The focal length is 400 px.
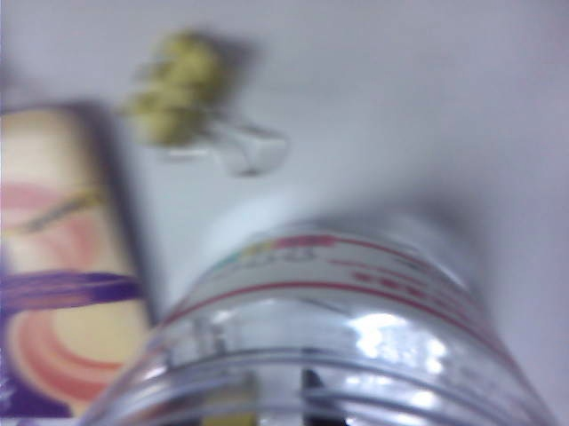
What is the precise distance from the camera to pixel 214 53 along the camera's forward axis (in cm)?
10.2

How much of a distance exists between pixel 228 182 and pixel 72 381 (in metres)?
0.08

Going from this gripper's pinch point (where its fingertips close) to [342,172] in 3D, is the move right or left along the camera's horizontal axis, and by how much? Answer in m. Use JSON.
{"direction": "right", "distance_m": 0.023}

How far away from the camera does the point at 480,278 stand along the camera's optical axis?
0.367ft

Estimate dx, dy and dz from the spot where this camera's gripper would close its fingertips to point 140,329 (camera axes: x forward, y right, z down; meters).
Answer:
(0.026, -0.036, -0.003)

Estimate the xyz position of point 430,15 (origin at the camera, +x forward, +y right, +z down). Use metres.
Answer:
(0.095, 0.033, -0.047)

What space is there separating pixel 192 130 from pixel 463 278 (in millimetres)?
84

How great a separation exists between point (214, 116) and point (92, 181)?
0.04 meters

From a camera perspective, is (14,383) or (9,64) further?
(14,383)

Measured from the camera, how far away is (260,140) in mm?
107

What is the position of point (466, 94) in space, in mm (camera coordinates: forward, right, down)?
(99, 43, -29)

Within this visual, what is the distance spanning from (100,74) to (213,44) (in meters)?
0.03

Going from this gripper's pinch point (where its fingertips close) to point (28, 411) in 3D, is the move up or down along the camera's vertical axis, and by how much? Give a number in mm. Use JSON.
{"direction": "down", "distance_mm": 29}

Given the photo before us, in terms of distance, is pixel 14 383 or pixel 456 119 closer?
pixel 456 119

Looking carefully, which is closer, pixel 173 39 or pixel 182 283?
pixel 173 39

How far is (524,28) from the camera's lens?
94 millimetres

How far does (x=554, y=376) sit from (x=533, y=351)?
11 millimetres

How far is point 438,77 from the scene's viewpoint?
0.325 feet

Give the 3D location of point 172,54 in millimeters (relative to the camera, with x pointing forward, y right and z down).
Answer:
(98, -29, -39)

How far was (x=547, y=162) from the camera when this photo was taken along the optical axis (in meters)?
0.10

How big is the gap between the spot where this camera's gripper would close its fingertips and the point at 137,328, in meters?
0.05

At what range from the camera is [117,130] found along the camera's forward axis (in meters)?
0.11

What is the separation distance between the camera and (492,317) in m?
0.11

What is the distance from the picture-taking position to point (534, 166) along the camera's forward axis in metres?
0.10
